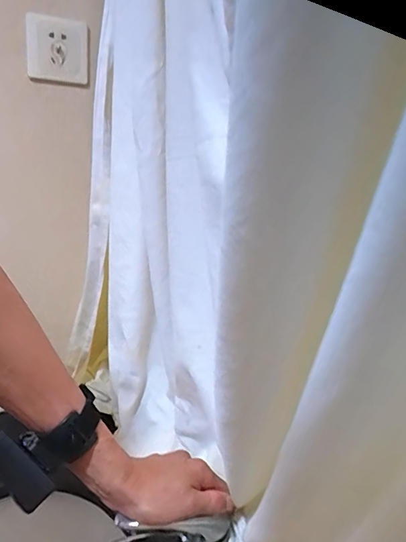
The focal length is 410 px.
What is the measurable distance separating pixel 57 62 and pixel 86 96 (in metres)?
0.057

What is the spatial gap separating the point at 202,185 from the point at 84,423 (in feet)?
0.764

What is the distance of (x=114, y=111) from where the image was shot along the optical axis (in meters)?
0.498

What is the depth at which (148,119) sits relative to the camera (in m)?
0.448

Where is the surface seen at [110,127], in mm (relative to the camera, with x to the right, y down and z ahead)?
(-117, -182, 521)

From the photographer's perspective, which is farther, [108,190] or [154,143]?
[108,190]

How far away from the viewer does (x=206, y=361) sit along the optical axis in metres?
0.417

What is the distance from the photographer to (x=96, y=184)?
21.38 inches

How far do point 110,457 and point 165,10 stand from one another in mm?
427

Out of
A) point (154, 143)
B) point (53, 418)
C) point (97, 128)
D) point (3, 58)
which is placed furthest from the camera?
point (3, 58)

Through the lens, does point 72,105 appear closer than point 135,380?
No

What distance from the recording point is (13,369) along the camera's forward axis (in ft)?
1.109

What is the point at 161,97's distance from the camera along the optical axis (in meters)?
0.431

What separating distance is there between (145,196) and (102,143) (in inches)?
4.38

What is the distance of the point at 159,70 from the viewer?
0.432 m

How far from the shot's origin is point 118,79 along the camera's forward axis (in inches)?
18.96

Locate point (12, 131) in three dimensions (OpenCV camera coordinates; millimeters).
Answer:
(-281, -206, 604)

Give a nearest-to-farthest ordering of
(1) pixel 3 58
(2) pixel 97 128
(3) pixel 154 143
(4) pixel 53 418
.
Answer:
(4) pixel 53 418 < (3) pixel 154 143 < (2) pixel 97 128 < (1) pixel 3 58

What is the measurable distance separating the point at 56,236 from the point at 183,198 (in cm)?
32.5

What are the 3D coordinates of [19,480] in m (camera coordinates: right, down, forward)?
(-0.158, 0.180, 0.352)

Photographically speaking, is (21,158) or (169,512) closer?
(169,512)

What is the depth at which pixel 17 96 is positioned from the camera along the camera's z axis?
593mm

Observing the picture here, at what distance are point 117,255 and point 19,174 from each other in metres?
0.221
